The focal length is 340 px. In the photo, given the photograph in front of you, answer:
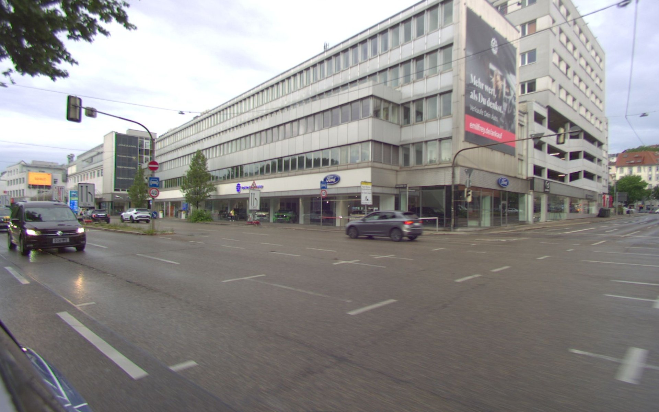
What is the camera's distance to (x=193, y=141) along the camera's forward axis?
6649 centimetres

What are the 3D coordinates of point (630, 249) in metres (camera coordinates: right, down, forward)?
(11.51, 1.61, 12.87)

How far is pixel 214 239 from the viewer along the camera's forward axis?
55.5ft

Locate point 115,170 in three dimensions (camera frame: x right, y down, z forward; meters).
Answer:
(-48.53, -7.70, 79.66)

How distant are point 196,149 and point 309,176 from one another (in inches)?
1169

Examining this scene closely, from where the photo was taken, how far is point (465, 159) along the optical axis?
85.7 feet

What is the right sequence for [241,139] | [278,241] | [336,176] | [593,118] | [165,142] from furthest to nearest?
[165,142]
[593,118]
[241,139]
[336,176]
[278,241]

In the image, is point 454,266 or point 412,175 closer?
point 454,266

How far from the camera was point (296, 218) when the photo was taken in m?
44.1

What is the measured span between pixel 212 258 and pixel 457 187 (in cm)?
2020

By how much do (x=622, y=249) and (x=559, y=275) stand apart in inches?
314

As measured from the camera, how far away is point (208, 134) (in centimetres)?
6099

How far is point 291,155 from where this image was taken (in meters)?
35.2

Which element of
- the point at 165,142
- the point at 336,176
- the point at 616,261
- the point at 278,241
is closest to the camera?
the point at 616,261

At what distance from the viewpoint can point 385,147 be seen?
28615 mm

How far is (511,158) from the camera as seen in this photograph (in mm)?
32185

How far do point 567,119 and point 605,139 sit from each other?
20897 mm

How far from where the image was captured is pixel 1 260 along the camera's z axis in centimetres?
1008

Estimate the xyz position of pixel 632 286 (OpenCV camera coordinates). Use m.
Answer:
(5.82, 1.49, 6.46)

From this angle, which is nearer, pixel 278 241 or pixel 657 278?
pixel 657 278

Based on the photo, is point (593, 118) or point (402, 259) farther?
point (593, 118)

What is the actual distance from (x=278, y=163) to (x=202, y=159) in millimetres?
13326

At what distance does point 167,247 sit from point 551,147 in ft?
150
